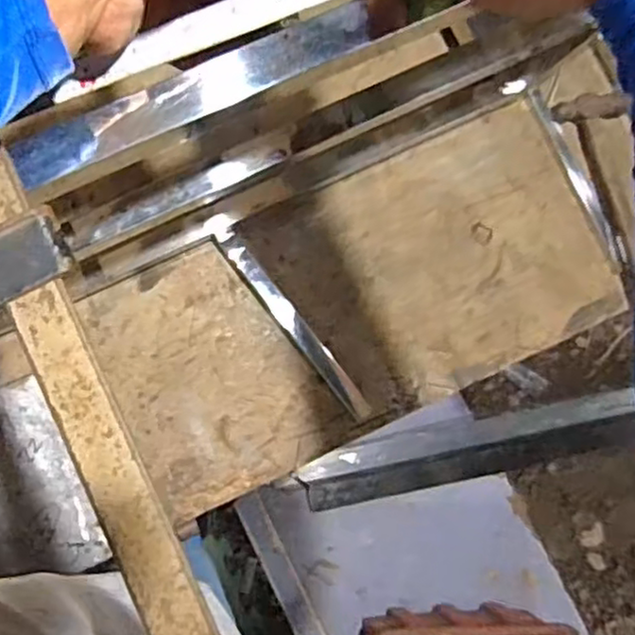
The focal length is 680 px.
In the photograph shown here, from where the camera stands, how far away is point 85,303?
659 mm

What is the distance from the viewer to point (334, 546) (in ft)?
4.804

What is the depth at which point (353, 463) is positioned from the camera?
1473 millimetres

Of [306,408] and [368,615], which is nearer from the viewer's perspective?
[306,408]

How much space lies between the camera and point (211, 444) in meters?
0.673

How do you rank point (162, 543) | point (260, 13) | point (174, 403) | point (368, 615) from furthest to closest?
point (368, 615) → point (174, 403) → point (260, 13) → point (162, 543)

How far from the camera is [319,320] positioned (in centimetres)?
70.8

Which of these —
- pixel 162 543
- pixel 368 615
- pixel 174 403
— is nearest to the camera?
pixel 162 543

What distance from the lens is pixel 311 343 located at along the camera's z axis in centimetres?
70.0

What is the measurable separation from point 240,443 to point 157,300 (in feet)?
0.543

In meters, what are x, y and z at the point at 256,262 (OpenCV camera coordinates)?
(-0.069, -0.060, 0.694)

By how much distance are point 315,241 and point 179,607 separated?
18.21 inches

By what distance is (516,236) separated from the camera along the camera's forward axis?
2.457ft

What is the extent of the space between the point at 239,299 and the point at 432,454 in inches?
37.49

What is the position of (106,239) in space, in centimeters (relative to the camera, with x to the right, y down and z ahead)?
(-15.6, -5.8, 47.0)

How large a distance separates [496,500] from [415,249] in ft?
3.203

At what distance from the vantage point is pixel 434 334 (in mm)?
732

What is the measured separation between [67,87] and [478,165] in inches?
20.80

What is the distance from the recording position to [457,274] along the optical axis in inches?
29.24

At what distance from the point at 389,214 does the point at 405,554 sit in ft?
3.273

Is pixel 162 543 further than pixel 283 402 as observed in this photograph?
No

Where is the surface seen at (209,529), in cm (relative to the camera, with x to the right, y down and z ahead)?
(-23.1, 41.9, 137.5)
